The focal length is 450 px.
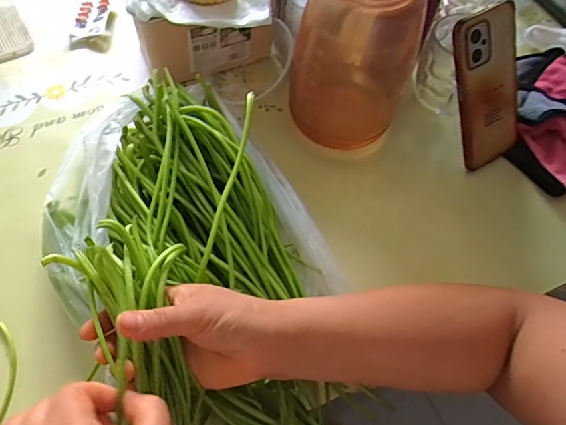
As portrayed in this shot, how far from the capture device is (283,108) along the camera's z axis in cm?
54.4

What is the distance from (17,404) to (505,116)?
1.820 feet

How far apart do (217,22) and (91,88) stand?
197 millimetres

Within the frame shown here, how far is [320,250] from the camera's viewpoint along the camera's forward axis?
1.401 ft

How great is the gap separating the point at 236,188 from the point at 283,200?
0.049 m

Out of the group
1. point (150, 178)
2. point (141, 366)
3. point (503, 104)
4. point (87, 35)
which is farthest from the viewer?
point (87, 35)

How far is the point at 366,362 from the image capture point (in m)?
0.343

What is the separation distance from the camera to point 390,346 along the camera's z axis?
339mm

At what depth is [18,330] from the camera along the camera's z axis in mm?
397

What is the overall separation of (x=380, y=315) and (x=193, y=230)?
18.8 centimetres

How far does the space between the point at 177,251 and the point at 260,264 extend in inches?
3.08

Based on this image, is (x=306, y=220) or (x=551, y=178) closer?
(x=306, y=220)

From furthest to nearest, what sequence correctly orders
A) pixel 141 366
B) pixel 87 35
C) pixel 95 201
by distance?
pixel 87 35 → pixel 95 201 → pixel 141 366

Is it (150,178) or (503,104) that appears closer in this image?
(150,178)

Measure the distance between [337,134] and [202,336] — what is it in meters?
0.267

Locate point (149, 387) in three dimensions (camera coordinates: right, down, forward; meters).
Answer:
(-0.097, 0.128, 0.325)

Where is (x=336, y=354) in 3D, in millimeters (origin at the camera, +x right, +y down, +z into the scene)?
(40, 106, 338)

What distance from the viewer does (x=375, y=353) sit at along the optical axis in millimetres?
342

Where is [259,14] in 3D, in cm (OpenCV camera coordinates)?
(-2.5, -20.5, 46.5)

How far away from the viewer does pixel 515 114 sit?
51.9 centimetres

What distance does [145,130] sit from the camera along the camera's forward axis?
0.440 m

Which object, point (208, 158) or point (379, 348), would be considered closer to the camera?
point (379, 348)

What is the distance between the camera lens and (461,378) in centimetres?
35.3
